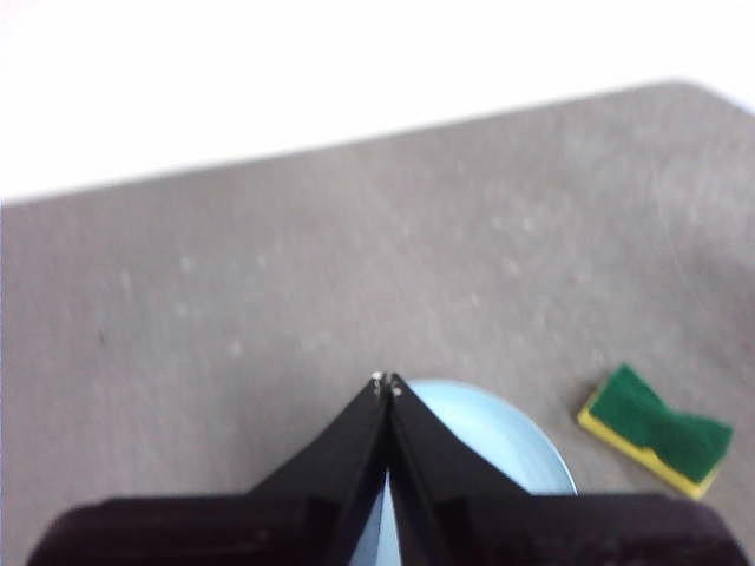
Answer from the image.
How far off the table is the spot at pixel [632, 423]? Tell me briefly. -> The spot at pixel [632, 423] is 0.031 m above the table.
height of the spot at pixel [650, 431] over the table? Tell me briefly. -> Measured up from the table, the spot at pixel [650, 431] is at 0.034 m.
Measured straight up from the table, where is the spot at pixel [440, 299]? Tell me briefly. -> The spot at pixel [440, 299] is 0.000 m above the table.
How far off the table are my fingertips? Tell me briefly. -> The fingertips are 0.302 m off the table.
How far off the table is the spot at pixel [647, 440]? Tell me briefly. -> Relative to the table, the height of the spot at pixel [647, 440] is 0.028 m.
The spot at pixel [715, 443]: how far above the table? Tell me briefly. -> The spot at pixel [715, 443] is 0.042 m above the table.
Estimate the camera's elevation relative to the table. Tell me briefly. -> The camera is 0.413 m above the table.
